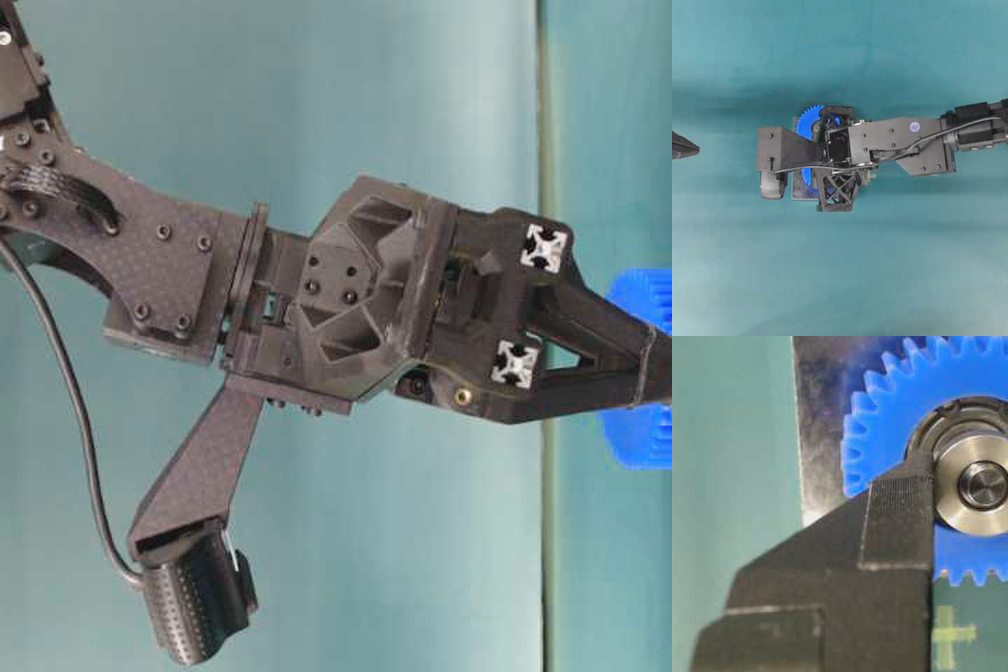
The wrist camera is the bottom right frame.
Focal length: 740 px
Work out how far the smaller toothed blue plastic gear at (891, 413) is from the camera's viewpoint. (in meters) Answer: 0.177 meters
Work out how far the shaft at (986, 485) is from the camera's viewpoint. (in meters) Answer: 0.165 meters
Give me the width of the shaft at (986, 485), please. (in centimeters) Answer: 1.2 centimeters
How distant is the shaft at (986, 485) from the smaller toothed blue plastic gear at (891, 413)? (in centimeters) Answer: 3.0 centimeters
